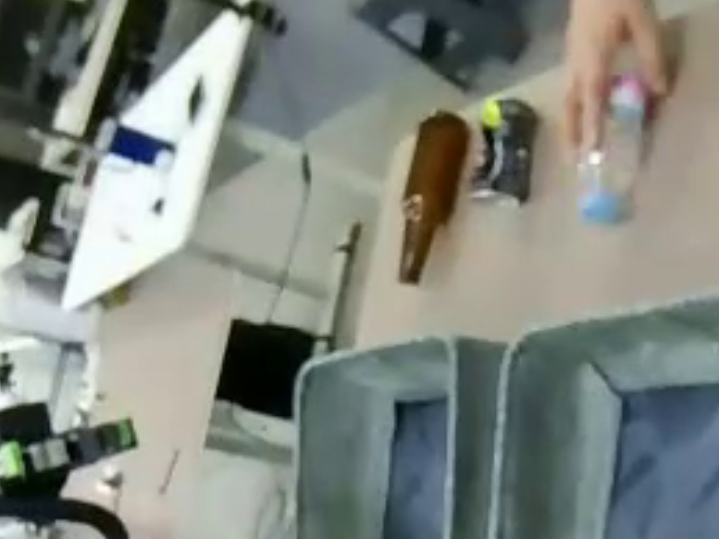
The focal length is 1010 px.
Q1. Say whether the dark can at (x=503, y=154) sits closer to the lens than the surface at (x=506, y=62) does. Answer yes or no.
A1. Yes

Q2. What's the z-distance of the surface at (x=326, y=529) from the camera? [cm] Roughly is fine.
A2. 103 centimeters

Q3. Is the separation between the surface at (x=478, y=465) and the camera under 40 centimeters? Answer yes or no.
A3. No

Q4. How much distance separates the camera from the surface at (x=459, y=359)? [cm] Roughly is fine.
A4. 82 centimeters

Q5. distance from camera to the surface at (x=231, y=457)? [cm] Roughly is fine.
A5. 263 centimeters

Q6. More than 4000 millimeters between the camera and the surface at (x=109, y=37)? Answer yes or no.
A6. Yes

